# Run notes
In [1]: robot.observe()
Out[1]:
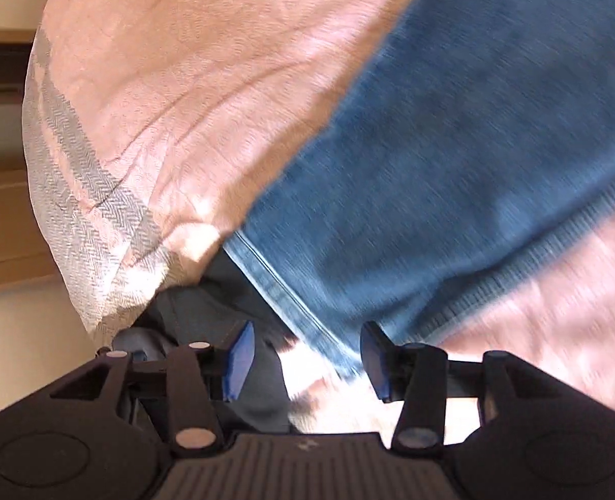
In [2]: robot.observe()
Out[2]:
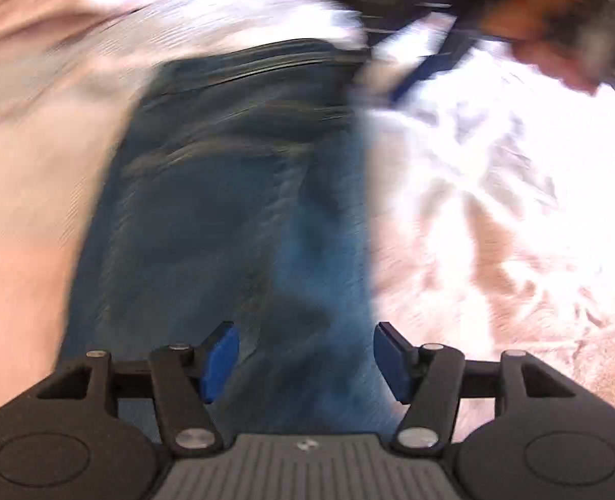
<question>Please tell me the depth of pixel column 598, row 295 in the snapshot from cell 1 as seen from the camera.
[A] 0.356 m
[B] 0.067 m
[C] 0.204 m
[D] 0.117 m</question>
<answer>[C] 0.204 m</answer>
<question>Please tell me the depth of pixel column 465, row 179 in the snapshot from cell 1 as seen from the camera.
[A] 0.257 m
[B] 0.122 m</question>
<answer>[A] 0.257 m</answer>
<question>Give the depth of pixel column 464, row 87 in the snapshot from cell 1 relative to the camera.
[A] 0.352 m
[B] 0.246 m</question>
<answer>[B] 0.246 m</answer>
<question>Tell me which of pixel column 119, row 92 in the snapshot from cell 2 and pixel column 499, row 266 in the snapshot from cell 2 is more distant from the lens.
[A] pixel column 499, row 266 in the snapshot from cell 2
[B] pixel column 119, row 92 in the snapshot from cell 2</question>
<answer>[B] pixel column 119, row 92 in the snapshot from cell 2</answer>
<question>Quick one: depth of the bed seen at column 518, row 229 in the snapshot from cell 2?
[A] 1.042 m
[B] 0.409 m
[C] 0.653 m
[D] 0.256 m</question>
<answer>[D] 0.256 m</answer>
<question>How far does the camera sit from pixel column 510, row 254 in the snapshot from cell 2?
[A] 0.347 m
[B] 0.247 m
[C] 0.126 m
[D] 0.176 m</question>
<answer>[B] 0.247 m</answer>
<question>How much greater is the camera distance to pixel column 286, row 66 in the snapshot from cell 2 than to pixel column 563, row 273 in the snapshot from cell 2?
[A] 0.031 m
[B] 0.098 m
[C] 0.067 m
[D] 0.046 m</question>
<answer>[C] 0.067 m</answer>
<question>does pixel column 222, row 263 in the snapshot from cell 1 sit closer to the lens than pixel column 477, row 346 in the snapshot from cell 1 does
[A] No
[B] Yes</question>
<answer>[A] No</answer>
